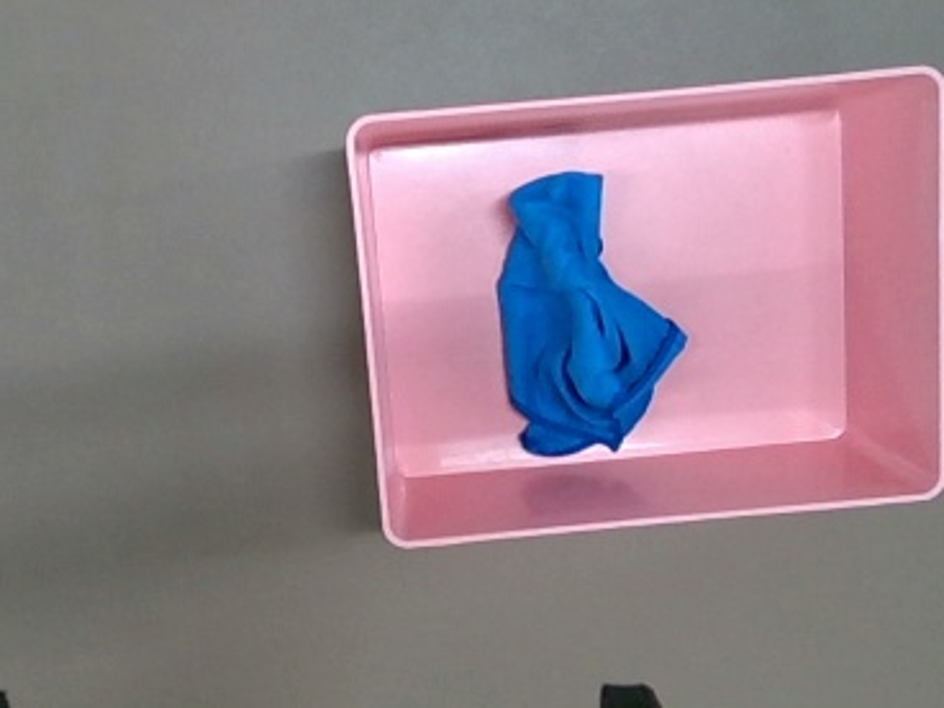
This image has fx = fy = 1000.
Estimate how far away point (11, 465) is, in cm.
64.8
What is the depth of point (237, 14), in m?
0.602
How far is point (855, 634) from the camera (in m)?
0.664
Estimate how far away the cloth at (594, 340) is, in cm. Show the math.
Actual size ≈ 16.8 cm
Opposite edges: (577, 174), (605, 444)
Size in the image = √((605 − 577)² + (444 − 174)²) = 271 px
Distance = focal length × actual size ÷ size in the image = 1000 × 16.8 ÷ 271 = 62.0 cm
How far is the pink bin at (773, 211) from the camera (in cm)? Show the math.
Actual size ≈ 32.6 cm
Opposite edges: (369, 333), (941, 282)
Size in the image = √((941 − 369)² + (333 − 282)²) = 574 px
Distance = focal length × actual size ÷ size in the image = 1000 × 32.6 ÷ 574 = 56.8 cm
